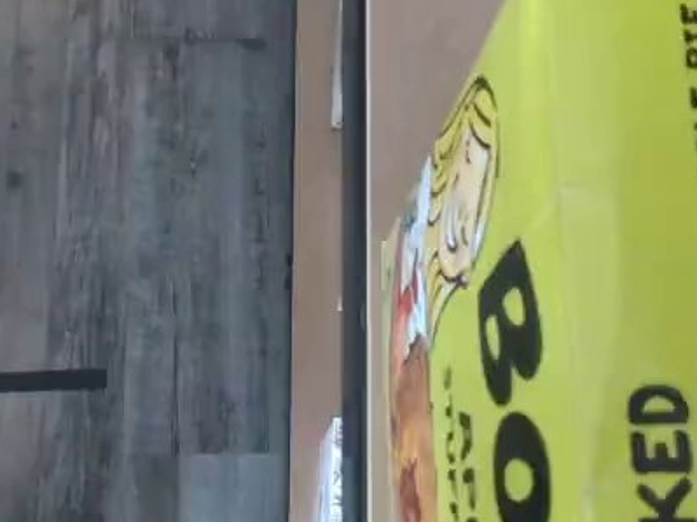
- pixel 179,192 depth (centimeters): 104.7
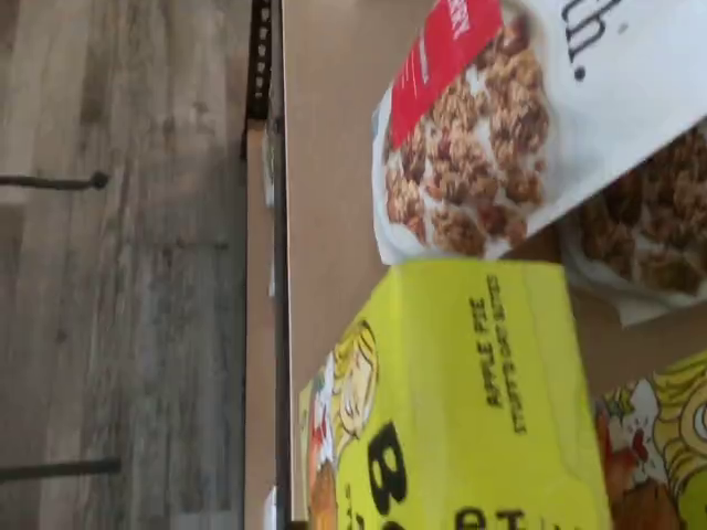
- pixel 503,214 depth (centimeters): 26.5
